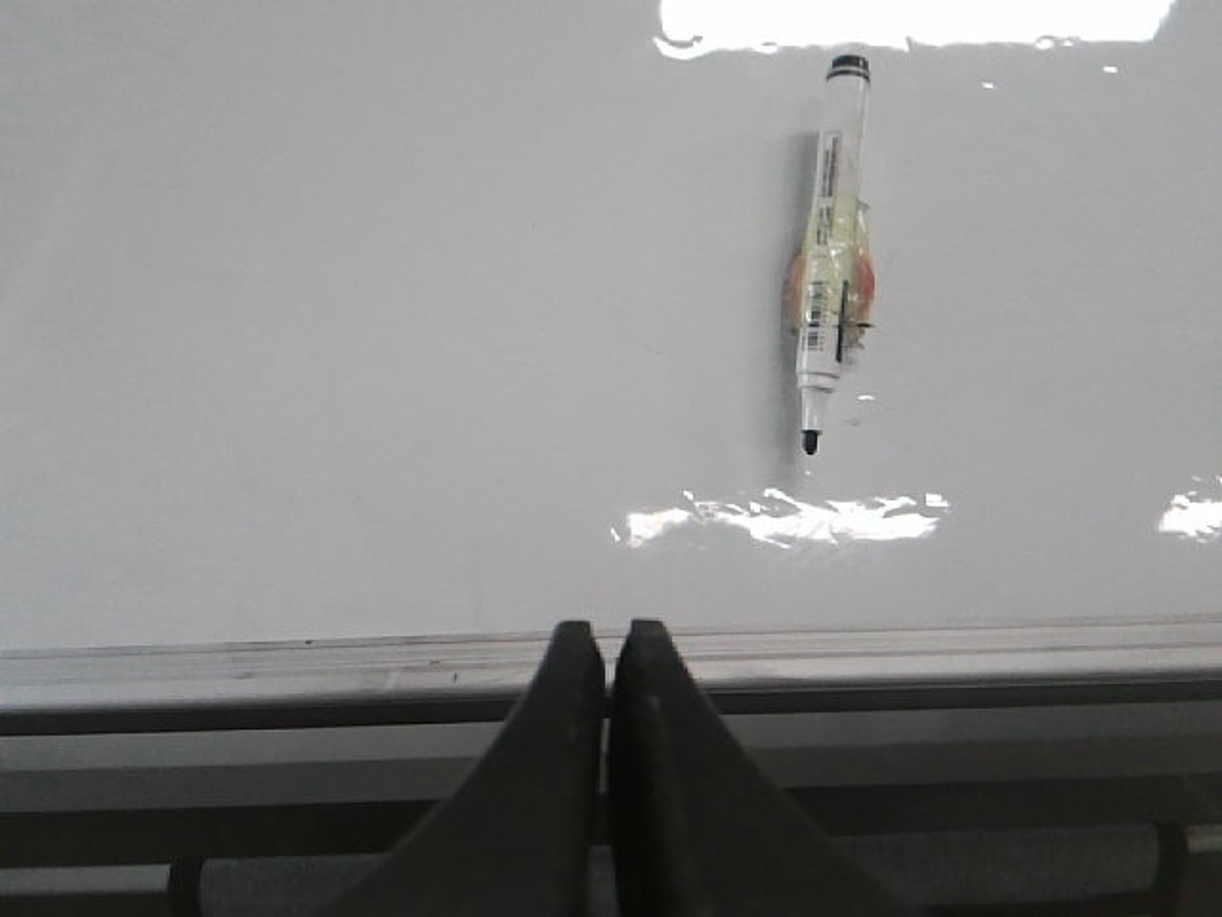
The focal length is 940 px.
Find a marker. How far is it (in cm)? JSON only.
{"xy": [833, 277], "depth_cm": 31.3}
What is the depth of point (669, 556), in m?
0.32
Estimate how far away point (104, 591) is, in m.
0.31
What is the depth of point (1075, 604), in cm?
32.2
